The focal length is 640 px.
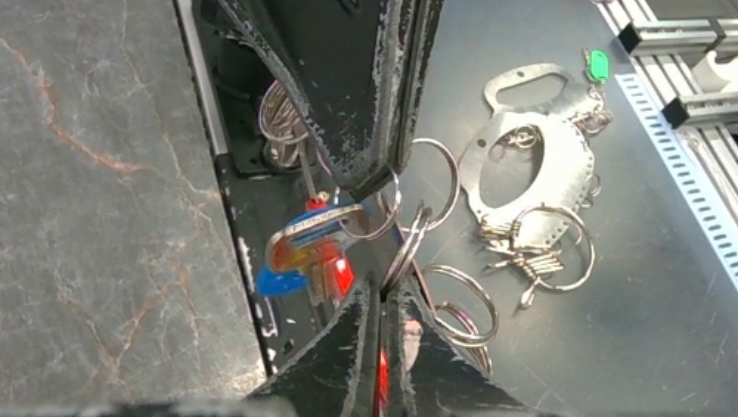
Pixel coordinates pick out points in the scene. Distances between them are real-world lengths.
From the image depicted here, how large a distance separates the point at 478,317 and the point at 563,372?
0.271 ft

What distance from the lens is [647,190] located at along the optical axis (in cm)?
65.0

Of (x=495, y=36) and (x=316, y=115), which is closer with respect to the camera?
(x=316, y=115)

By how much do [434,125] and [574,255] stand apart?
0.179 meters

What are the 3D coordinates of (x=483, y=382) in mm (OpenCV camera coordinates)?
(15, 23, 84)

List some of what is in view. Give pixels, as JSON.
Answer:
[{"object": "red tag", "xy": [341, 273]}]

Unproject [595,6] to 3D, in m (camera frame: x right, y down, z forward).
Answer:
(0.282, -0.252, 0.781)

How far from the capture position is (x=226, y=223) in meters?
0.506

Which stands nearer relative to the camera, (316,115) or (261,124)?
(316,115)

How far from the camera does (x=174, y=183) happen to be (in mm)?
509

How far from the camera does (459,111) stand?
0.629 m

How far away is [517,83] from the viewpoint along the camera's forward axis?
67.1cm

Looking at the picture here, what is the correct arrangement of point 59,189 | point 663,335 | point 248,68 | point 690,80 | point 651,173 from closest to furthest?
point 59,189
point 248,68
point 663,335
point 651,173
point 690,80

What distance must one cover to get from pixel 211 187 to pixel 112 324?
13.1 centimetres

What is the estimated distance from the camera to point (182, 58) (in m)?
0.571

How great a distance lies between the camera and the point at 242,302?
0.477 m

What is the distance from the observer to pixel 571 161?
619 millimetres

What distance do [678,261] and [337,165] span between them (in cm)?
57.2
